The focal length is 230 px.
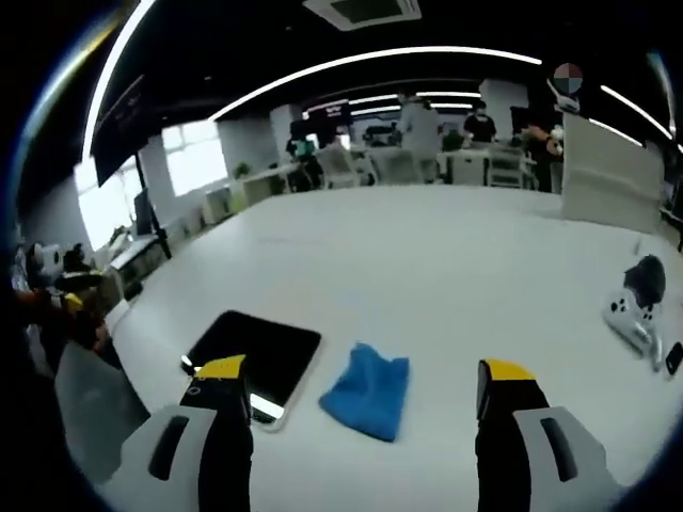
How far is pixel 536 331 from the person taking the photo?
0.775 feet

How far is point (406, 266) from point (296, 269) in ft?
0.79

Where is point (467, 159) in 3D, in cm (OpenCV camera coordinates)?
(139.2, -124.8, 229.7)

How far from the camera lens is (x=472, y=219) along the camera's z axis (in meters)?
0.60

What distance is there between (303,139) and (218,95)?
273.9 centimetres

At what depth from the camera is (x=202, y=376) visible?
0.261 ft

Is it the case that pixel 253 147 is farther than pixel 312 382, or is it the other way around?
pixel 253 147

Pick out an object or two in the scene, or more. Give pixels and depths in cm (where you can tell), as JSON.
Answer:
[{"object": "mirror", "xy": [257, 355]}, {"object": "cloth", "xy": [369, 389], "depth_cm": 21.9}]

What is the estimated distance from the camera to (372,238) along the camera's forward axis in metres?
0.58

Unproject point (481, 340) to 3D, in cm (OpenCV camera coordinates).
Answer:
(17.3, 10.7, 25.6)

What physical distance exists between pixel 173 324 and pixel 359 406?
0.45 m

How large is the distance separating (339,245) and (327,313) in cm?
24.3

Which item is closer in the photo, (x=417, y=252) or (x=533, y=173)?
(x=417, y=252)

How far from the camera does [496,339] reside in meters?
0.25

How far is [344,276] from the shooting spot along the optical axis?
443 millimetres

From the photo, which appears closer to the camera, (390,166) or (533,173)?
(390,166)

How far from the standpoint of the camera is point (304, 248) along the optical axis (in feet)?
1.94

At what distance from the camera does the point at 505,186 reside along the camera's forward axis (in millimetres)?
2316
